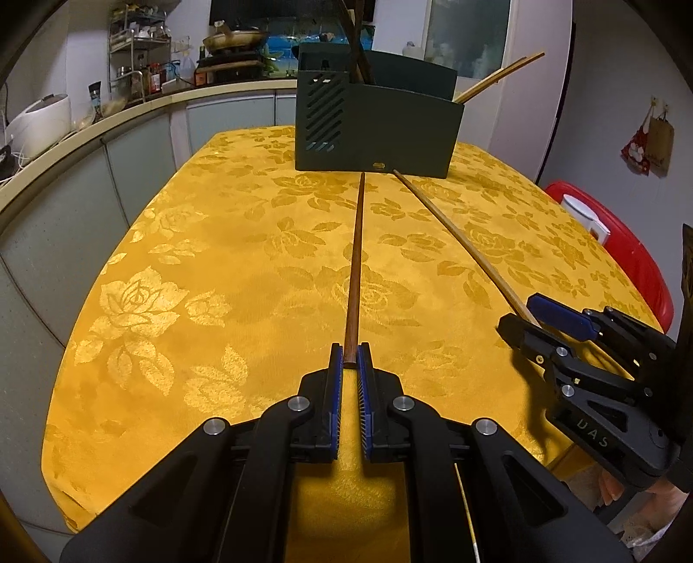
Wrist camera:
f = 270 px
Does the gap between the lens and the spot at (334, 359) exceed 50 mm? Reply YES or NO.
YES
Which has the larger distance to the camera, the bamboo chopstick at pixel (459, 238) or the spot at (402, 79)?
Farther: the spot at (402, 79)
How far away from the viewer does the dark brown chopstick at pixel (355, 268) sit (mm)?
That's 181 mm.
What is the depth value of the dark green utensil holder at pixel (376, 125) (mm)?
Roughly 272 mm.
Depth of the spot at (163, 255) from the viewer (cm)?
Depth: 17.4 cm.
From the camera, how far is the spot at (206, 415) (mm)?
Around 101 mm.
